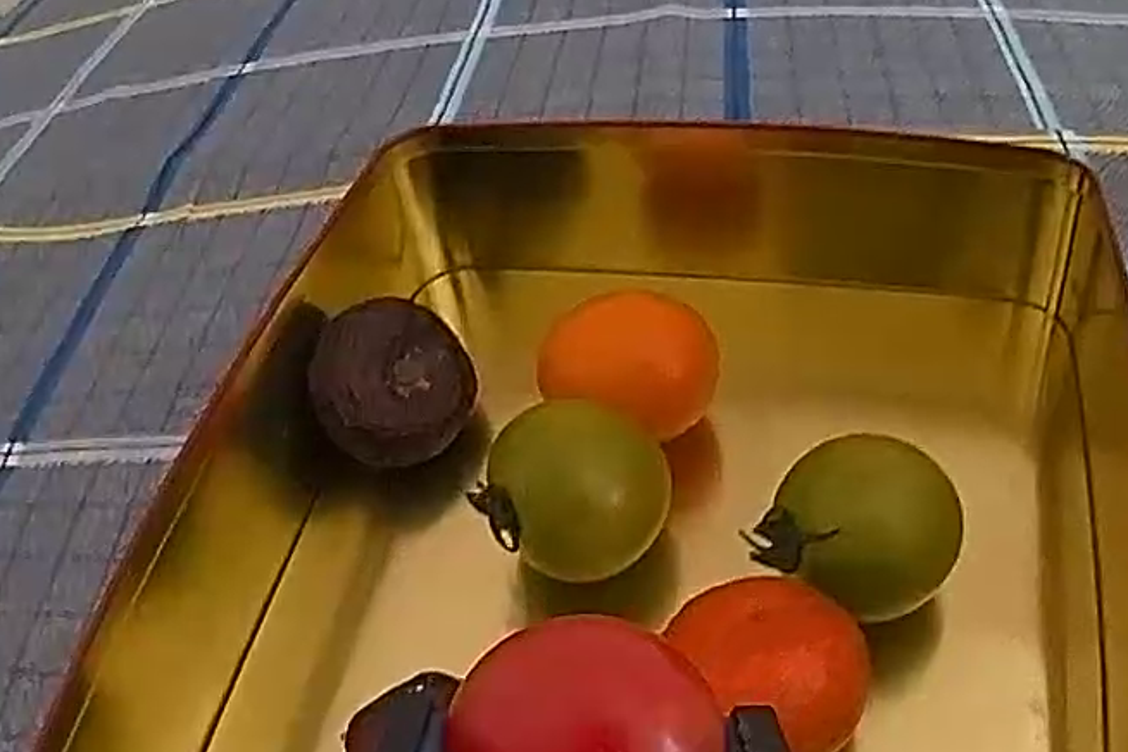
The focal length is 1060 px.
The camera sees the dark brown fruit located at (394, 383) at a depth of 9.2 inches.
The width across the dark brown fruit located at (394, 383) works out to 1.5 inches.
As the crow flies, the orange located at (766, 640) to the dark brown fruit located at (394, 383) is 4.2 inches.
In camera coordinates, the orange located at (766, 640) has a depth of 6.8 inches.
